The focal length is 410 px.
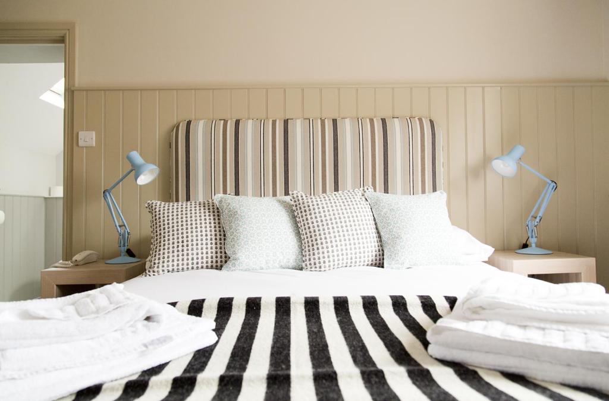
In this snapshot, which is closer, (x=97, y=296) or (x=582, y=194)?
(x=97, y=296)

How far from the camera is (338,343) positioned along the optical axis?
85cm

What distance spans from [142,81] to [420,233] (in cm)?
189

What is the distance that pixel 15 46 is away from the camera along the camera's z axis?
106 inches

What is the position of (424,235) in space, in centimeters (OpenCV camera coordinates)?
(54, 16, 183)

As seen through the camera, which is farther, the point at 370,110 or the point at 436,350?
the point at 370,110

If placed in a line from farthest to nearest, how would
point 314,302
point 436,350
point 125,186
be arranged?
point 125,186 > point 314,302 > point 436,350

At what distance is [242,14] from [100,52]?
2.98 ft

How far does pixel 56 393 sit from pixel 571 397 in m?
0.77

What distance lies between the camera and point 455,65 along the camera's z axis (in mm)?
2547

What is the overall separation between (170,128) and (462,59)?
6.08 feet

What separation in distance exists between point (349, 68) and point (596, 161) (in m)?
1.63

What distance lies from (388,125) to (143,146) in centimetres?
148

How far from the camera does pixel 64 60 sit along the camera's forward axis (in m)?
2.53

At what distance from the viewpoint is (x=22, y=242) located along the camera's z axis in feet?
13.0

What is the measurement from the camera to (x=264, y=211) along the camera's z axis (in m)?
1.92

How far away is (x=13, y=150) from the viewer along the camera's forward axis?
200 inches

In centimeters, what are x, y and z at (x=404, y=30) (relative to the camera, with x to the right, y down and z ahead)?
(62, -106, 254)

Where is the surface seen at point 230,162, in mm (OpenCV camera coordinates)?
(-431, -222, 2387)

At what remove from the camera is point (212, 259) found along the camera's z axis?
1875 mm

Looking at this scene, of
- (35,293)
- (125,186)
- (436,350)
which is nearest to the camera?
(436,350)

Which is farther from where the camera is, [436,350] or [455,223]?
[455,223]

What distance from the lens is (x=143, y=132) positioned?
2.50 metres
